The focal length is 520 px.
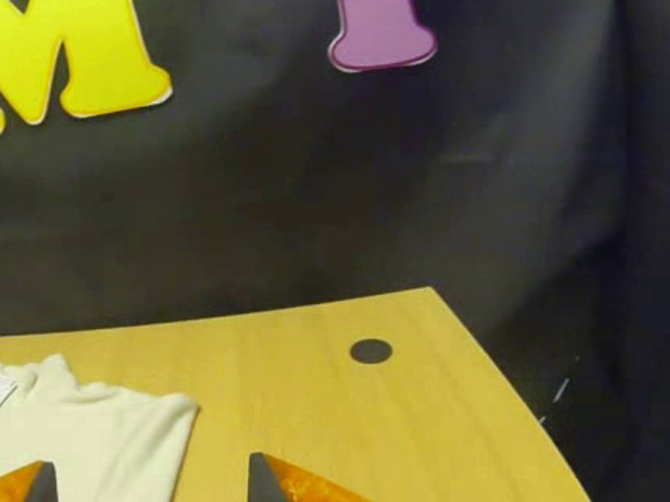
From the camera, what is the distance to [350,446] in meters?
0.490

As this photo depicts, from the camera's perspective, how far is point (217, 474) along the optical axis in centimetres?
44.8

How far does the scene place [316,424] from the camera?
0.524 meters

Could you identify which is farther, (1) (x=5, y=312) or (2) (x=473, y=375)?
(1) (x=5, y=312)

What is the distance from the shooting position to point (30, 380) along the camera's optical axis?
56.4 centimetres

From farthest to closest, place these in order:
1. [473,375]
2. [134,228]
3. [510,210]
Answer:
[510,210] > [134,228] > [473,375]

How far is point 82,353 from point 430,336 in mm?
499

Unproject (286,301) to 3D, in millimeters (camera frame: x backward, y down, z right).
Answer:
(-778, 89, -74)

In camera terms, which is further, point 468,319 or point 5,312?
point 468,319

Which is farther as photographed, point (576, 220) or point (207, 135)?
point (576, 220)

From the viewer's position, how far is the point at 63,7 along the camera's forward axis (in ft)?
1.753

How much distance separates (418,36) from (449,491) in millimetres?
629

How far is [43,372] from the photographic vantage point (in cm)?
58.2

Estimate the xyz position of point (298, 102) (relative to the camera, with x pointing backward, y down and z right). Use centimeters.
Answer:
(-66.1, -22.6, -3.9)

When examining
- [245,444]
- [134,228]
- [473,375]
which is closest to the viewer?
[245,444]

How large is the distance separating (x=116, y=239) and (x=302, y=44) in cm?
41.3

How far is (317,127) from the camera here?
0.681m

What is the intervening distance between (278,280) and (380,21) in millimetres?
455

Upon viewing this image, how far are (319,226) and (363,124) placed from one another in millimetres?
178

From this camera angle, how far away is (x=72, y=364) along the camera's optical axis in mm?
621

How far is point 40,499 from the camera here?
0.336ft

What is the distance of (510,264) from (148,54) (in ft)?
2.173

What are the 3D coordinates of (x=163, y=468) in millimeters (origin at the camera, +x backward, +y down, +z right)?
(-440, 249, -154)
